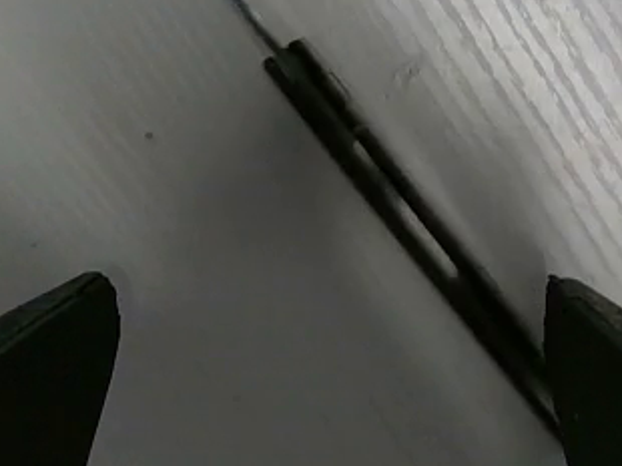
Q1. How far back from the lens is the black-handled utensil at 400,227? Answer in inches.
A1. 6.2 inches

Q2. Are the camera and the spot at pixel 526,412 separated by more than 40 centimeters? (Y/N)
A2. N

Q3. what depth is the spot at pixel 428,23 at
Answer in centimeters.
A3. 14.8 centimeters

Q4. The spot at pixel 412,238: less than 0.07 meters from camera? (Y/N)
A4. N

